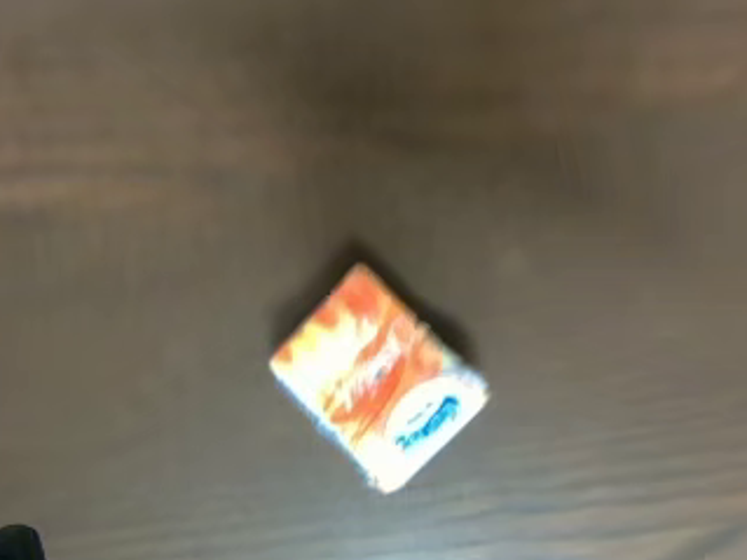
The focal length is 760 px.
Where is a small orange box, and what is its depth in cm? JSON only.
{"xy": [378, 378], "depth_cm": 28.9}
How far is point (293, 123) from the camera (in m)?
0.326
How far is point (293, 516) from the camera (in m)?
0.310
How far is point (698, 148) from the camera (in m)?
0.327
